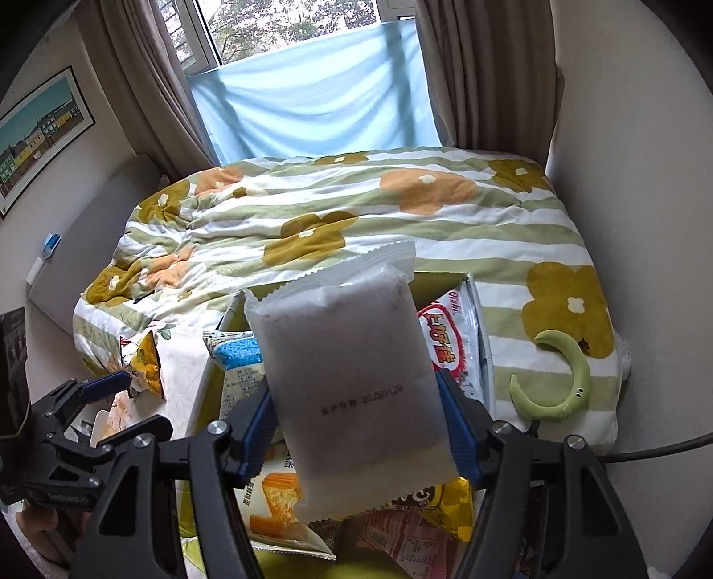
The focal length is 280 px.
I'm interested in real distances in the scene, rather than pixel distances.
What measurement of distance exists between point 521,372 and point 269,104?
147.4 cm

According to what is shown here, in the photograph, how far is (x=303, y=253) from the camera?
703mm

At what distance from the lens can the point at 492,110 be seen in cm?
82.7

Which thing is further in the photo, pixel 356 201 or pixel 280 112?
pixel 280 112

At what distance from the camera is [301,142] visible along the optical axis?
3.961 feet

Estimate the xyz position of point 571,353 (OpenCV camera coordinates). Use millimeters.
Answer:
(412, 99, 398)

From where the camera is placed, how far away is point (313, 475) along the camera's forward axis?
8.0 cm

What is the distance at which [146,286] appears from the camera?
812 mm

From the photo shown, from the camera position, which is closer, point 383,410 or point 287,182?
point 383,410

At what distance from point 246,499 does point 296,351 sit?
137 millimetres

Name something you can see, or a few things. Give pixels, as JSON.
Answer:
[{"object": "window", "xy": [289, 25]}]

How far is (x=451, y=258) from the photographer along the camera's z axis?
1.975 feet

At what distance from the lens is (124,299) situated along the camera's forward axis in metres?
0.783

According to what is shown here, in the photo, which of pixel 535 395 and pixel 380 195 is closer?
pixel 535 395

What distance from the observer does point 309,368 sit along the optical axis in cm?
7.7

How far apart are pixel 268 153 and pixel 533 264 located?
136.4cm

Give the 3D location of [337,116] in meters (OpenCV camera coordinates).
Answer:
(-0.093, -0.894, 1.084)

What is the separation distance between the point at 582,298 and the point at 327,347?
2.081 ft
